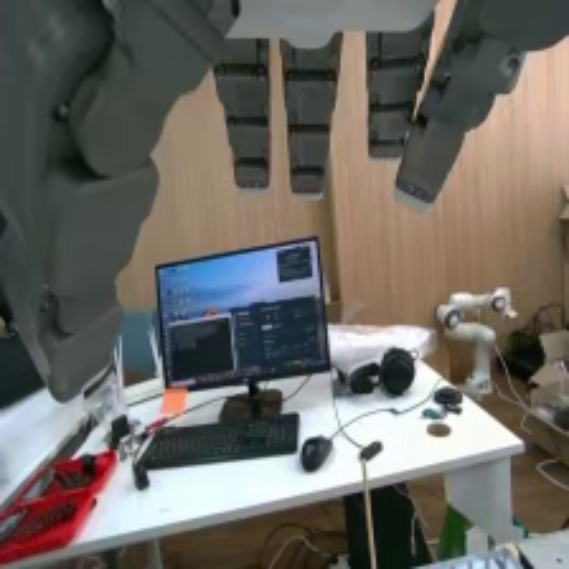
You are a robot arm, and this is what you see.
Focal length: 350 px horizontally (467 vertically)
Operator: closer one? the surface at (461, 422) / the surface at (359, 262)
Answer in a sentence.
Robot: Pretty sure it's the surface at (461, 422).
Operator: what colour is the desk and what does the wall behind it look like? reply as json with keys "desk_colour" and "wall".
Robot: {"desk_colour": "white", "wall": "light wood panels"}
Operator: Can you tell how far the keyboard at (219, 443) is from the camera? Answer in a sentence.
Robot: It's about 0.96 meters away.
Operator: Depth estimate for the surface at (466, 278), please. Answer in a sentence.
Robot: The camera is 2.83 meters from the surface at (466, 278).
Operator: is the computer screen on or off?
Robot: the screen is on and showing some open windows.
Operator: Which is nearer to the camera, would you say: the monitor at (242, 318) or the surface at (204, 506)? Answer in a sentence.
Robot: The surface at (204, 506) is closer.
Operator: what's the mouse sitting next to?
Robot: the mouse is next to the black keyboard, on its right.
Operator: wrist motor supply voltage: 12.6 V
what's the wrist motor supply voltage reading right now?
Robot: the wrist motor supply voltage reads 12.6 V.
